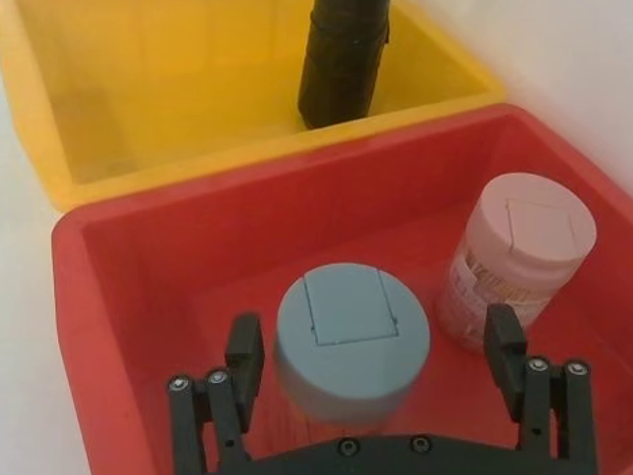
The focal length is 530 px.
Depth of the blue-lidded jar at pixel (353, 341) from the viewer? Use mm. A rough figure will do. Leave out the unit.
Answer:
167
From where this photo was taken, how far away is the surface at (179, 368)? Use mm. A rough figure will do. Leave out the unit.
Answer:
241
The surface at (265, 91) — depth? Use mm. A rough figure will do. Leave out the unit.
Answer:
379
